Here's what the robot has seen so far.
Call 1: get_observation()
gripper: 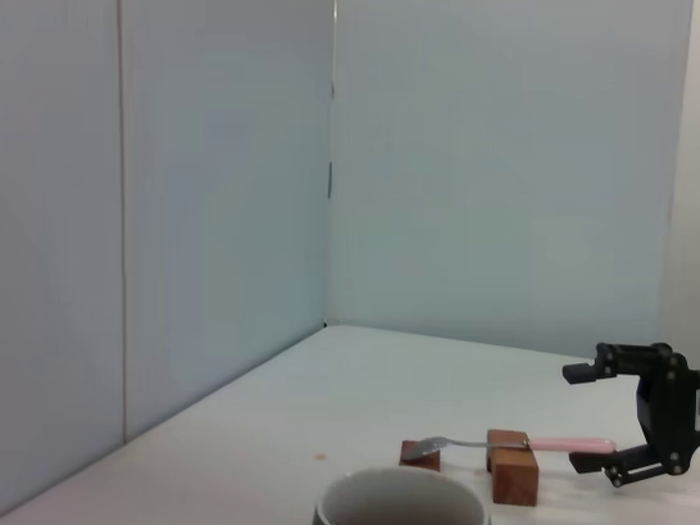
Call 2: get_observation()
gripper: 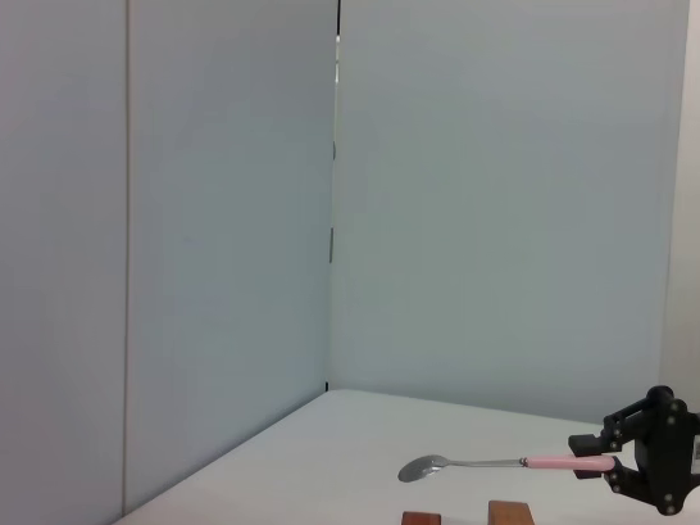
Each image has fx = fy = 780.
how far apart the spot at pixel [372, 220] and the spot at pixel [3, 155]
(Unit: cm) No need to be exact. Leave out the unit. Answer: 54
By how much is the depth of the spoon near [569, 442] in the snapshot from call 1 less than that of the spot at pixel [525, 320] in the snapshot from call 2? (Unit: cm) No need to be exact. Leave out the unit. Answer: 37
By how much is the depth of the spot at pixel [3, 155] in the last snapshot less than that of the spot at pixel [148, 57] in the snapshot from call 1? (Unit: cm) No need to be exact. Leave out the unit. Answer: 12
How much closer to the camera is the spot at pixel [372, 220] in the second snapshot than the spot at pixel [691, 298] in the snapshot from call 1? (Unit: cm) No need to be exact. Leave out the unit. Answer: 154
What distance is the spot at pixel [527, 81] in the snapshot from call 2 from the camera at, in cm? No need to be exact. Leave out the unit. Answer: 89
